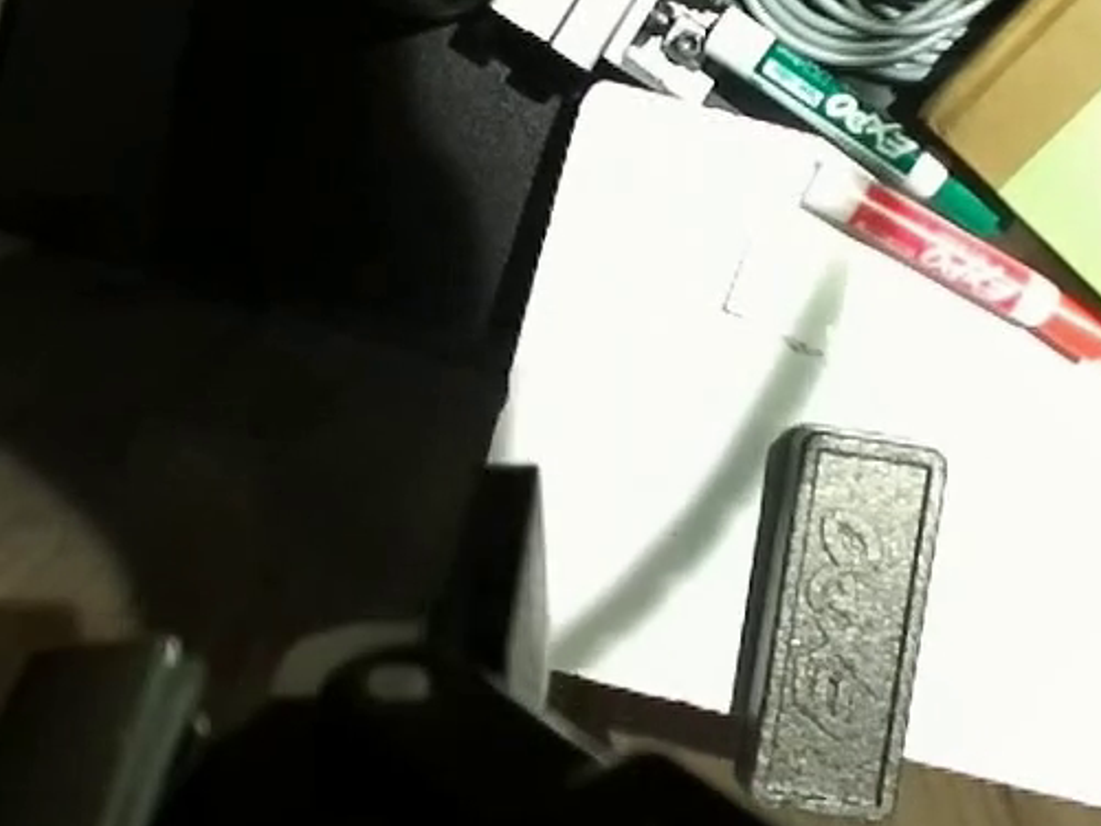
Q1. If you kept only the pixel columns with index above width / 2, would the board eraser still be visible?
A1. Yes

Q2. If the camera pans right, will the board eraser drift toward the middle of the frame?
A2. Yes

